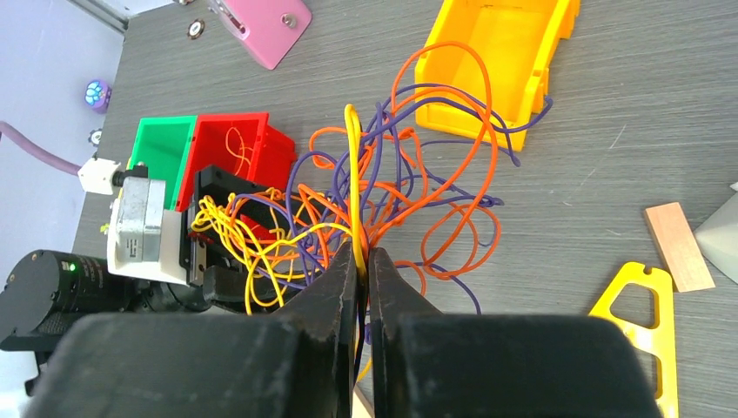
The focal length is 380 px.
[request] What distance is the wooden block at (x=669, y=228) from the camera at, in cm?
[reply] 32.5
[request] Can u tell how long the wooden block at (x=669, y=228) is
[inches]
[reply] 2.9
